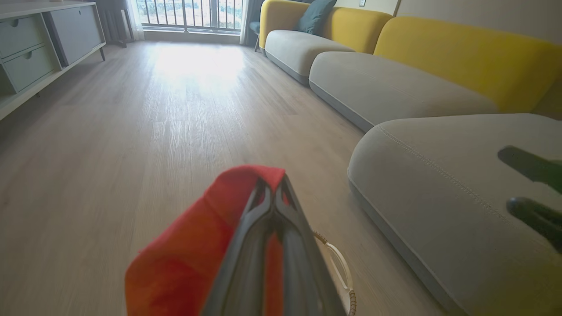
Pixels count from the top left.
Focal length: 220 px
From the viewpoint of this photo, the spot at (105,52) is 2.3m away.
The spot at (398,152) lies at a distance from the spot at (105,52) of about 3.0m.
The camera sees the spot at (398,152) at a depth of 0.6m.
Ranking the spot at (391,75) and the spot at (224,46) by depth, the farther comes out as the spot at (224,46).
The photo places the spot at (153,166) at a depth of 0.9m.
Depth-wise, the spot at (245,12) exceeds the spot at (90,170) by 2.4m.
